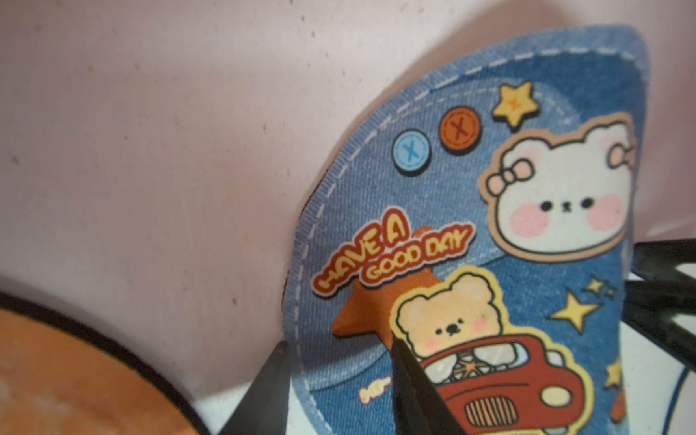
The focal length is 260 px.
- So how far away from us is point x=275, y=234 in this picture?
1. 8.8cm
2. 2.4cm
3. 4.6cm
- 1
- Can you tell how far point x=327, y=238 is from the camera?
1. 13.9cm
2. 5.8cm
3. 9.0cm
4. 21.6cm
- 3
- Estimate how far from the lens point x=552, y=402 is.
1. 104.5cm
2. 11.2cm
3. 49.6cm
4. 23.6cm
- 2
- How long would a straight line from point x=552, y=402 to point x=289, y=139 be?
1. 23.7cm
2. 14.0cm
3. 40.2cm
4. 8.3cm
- 2
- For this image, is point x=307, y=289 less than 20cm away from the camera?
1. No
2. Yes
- 2
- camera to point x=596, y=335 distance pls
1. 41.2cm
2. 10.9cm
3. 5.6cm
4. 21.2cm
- 2
